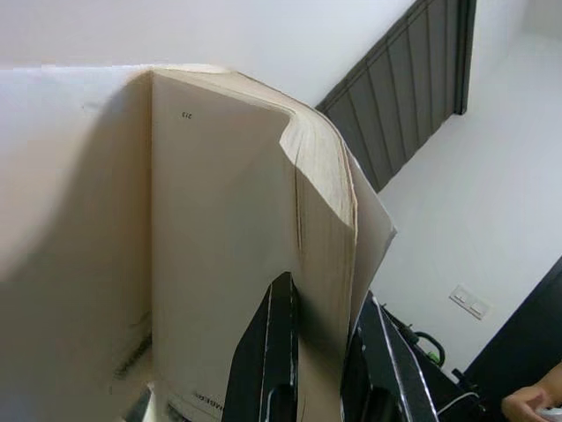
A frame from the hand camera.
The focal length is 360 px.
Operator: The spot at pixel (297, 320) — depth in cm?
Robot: 8.1 cm
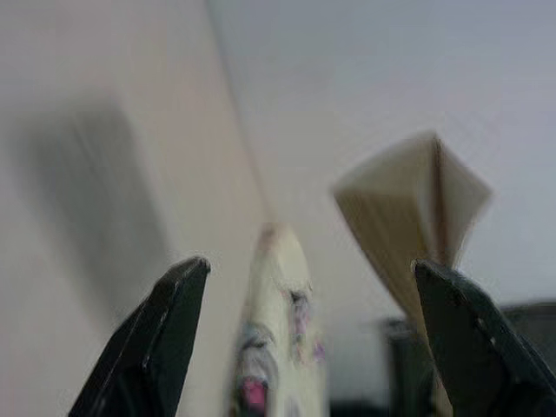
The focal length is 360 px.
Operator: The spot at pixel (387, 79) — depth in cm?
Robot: 86.7 cm
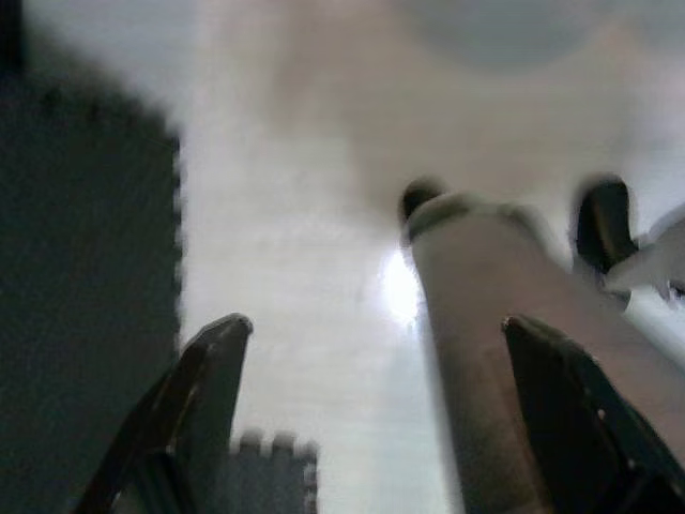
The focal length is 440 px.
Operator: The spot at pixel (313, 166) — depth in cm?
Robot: 61.7 cm
